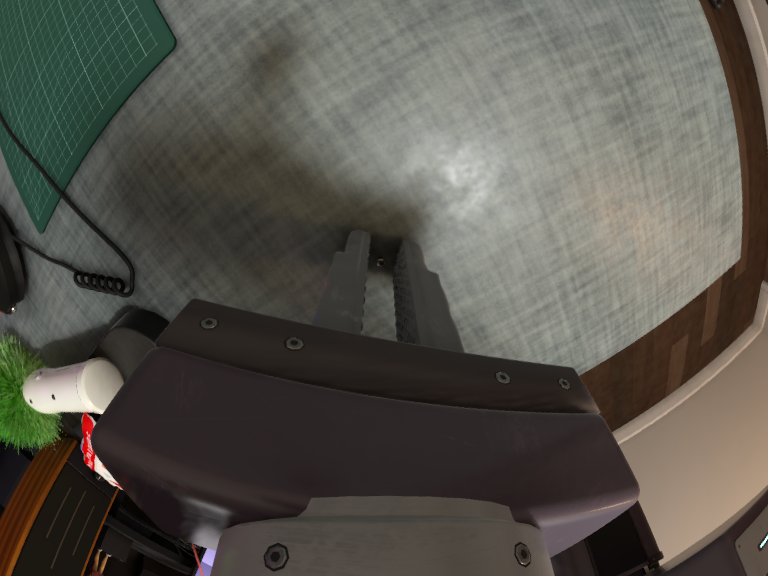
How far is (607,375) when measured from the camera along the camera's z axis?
1.263 metres

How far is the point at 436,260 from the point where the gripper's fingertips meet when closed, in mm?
33

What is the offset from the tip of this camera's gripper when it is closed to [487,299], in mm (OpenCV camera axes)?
(69, 27, 19)

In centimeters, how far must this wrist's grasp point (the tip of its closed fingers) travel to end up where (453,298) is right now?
5.6

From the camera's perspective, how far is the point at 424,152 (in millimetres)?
160

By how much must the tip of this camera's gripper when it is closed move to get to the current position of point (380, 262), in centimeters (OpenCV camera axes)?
(-0.1, 0.4, -0.1)

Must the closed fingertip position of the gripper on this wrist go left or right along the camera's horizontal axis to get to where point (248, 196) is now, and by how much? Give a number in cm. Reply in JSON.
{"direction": "left", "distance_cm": 7.7}

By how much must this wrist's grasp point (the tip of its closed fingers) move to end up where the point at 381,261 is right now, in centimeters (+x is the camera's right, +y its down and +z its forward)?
(0.0, 0.4, -0.3)

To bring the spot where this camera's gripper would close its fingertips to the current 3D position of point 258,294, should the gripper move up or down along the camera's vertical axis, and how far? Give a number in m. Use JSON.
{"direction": "down", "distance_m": 0.023}

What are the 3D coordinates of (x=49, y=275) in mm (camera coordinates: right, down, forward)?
(-325, -12, 190)

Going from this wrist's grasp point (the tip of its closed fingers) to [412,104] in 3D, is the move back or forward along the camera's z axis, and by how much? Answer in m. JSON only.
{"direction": "back", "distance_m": 0.037}

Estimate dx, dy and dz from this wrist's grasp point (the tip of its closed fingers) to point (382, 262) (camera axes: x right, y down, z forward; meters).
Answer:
(0.000, 0.004, -0.002)

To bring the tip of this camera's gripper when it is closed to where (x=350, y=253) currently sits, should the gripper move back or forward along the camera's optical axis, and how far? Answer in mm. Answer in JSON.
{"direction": "back", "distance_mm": 41}

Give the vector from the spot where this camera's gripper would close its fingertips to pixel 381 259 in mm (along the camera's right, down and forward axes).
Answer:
(0, 3, -3)

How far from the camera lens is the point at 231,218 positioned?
17.6cm

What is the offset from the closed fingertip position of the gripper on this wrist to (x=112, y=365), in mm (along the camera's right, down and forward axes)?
(-227, 84, 12)

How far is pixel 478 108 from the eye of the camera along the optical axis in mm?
148
